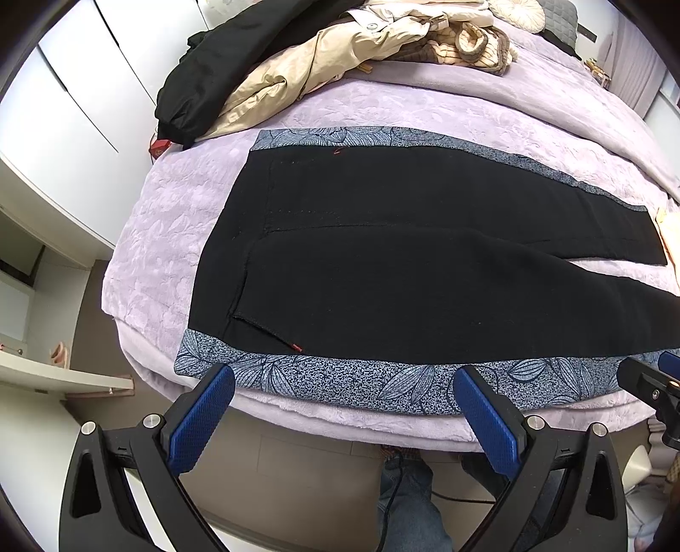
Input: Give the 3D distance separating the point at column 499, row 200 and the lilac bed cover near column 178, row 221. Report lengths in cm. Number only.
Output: 44.6
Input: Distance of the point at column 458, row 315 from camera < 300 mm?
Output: yes
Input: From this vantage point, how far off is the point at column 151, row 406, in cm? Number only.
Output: 86.0
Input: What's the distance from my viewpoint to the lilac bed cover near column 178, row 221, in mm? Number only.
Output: 325
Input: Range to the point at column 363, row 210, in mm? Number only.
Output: 288
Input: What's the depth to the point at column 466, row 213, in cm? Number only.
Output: 27.1
